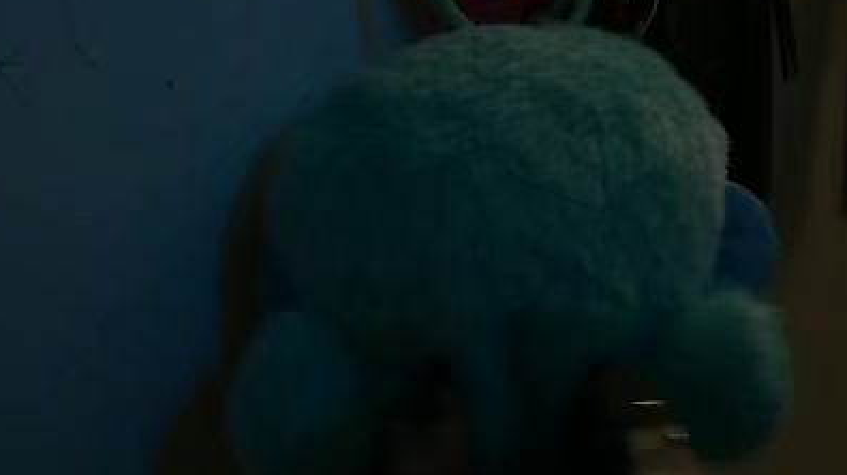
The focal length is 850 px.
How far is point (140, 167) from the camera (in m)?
0.137
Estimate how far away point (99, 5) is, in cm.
12.5
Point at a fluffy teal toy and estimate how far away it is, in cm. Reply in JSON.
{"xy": [505, 208], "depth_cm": 10.5}
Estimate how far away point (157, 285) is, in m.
0.144
